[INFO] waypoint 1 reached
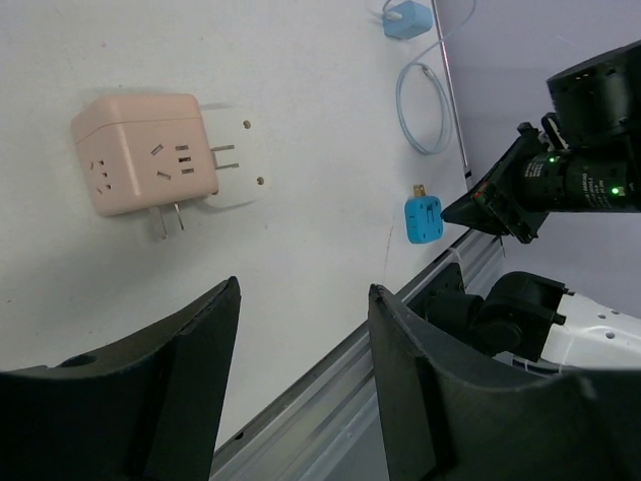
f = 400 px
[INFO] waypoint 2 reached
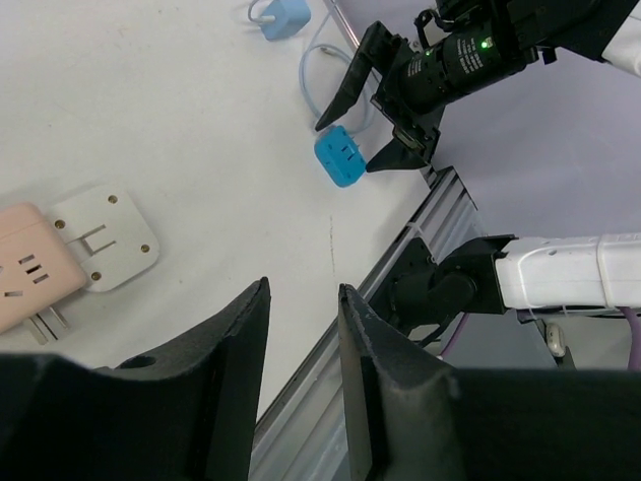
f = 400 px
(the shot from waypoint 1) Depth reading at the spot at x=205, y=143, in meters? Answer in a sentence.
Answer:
The spot at x=205, y=143 sits about 0.228 metres away.
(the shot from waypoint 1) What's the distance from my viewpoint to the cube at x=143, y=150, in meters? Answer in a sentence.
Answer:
It's about 0.201 metres away.
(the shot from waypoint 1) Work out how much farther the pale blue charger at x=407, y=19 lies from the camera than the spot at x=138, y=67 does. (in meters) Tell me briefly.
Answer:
About 0.189 metres.
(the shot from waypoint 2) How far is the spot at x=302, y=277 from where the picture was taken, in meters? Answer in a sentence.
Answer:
Its depth is about 0.412 metres.
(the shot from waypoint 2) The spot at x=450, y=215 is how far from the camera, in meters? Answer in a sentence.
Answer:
I'd estimate 0.640 metres.
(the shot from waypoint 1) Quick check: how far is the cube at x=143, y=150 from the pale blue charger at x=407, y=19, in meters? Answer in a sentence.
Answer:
It's about 0.370 metres.
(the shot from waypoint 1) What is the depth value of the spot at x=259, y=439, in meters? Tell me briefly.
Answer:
Roughly 0.313 metres.
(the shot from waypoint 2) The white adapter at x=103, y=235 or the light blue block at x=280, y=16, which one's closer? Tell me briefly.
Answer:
The white adapter, it seems.
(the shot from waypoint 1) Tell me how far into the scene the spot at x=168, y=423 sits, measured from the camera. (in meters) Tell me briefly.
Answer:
Looks like 0.082 metres.
